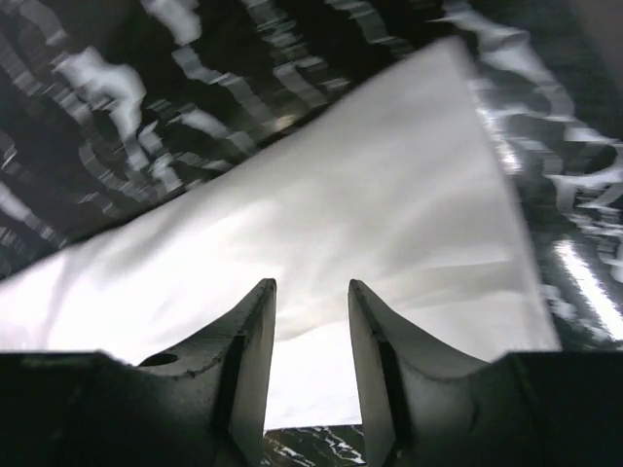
Tell me whether the white fabric at (x=387, y=195) sits left of the fingers. (yes/no)
Answer: no
What is the projected distance from the fingertips to the white fabric at (x=387, y=195) along the approach direction? Reply in plain English.
Answer: Along the gripper's pointing direction, the white fabric at (x=387, y=195) lies ahead of the fingertips by 0.047 metres.
